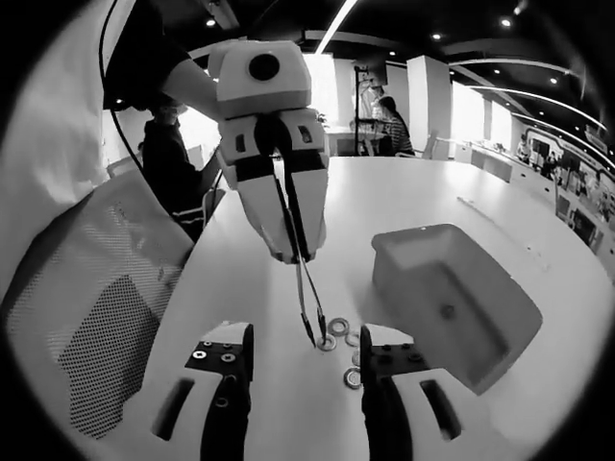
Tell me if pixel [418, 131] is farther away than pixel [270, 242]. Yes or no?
Yes.
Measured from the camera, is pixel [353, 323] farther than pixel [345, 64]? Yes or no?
No.
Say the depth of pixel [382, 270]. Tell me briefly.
Around 175 mm.
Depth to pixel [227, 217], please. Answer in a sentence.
It's about 359 mm away.
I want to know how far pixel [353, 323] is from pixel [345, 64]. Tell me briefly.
About 4803 mm, straight-line.
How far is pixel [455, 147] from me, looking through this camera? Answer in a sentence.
I'd estimate 2357 mm.
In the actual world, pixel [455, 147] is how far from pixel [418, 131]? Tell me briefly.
Close to 1257 mm.
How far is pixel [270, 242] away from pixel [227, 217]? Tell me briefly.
Roughly 305 mm.
